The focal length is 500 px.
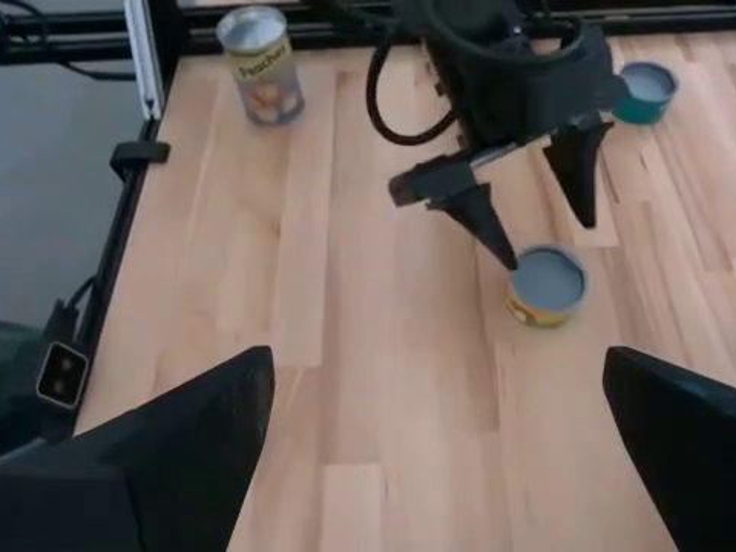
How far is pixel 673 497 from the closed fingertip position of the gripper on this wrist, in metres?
0.047

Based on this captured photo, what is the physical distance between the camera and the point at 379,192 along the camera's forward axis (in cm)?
50.6

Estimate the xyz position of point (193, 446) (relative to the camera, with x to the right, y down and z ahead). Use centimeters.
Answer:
(-2.5, 2.5, 7.4)

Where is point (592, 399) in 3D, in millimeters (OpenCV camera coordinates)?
(178, 98, 382)

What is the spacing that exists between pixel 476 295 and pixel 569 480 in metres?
0.165

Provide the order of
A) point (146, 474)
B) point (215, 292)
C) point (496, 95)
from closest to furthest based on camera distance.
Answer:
point (146, 474) → point (496, 95) → point (215, 292)

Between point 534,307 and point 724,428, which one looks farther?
point 534,307

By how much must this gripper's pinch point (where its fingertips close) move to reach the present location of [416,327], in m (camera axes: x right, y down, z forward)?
(0.024, 0.024, 0.319)

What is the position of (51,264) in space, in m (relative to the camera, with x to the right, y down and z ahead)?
(-0.970, -0.036, 1.596)

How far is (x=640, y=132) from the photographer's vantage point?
20.43 inches

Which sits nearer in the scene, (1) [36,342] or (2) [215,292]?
(1) [36,342]

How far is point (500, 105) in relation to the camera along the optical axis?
1.013 ft

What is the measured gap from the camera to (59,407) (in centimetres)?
39.3

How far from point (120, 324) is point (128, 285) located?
0.039 m

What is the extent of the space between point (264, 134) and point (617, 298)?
40.0 centimetres

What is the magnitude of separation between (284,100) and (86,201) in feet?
4.724

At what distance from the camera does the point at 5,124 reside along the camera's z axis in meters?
1.958

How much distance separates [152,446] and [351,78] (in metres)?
0.590

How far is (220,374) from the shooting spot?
3.57 inches

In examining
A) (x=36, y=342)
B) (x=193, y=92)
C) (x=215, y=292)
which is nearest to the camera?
(x=36, y=342)

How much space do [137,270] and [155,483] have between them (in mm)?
460

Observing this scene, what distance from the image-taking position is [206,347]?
1.431 ft

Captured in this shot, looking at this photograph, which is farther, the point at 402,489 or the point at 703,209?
the point at 703,209

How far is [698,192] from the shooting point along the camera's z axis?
473 millimetres

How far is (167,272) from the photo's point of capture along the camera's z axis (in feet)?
1.571

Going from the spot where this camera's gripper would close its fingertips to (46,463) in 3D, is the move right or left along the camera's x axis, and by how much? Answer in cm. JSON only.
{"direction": "left", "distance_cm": 5.6}

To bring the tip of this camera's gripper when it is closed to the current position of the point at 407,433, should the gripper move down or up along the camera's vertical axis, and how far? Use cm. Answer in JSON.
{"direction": "down", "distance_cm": 10.2}
